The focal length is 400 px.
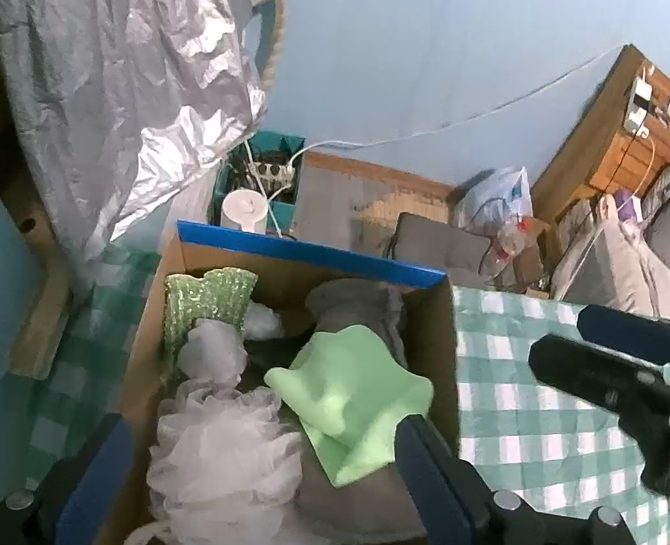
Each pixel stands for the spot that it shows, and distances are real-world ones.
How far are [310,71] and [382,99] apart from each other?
256 mm

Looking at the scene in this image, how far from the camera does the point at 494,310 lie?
0.461 m

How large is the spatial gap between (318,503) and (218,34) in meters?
0.484

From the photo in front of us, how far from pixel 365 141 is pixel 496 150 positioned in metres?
0.508

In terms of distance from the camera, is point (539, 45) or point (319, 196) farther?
point (319, 196)

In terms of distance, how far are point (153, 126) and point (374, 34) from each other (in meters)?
0.898

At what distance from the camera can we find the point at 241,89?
1.570 feet

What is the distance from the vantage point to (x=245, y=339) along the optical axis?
331 mm

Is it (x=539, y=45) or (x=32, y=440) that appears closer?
(x=32, y=440)

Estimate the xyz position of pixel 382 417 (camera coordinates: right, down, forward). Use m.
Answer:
(0.030, 0.084, 0.223)

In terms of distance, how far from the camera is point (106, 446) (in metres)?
0.081

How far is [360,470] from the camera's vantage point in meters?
0.211

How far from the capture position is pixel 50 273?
0.309m

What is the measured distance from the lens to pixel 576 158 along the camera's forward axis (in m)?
1.226

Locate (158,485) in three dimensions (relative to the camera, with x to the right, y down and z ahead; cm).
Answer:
(-10.3, 12.8, 19.7)

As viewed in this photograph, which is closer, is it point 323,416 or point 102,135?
point 323,416

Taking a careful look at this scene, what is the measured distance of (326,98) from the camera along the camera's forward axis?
125.8 cm

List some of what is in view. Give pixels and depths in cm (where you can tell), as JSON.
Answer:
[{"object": "small pale grey cloth", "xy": [212, 354], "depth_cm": 28.2}, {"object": "light green cloth", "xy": [347, 392], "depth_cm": 25.3}, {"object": "cardboard box", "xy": [448, 354], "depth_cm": 29.3}, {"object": "white mesh bath pouf", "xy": [228, 496]}, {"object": "grey cushion", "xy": [354, 496], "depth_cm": 20.8}]
